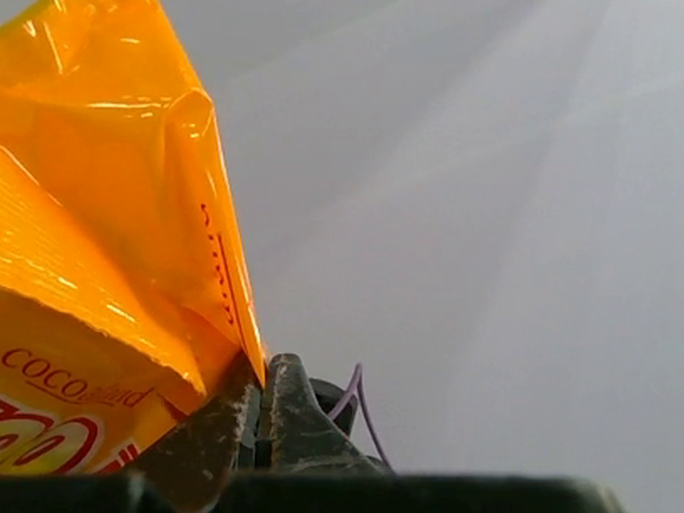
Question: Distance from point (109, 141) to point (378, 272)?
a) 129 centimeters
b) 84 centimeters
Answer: b

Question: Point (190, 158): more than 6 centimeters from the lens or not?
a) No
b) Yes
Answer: b

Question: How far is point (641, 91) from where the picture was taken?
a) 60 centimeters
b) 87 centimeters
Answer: b

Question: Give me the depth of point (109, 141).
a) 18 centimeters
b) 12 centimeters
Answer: b

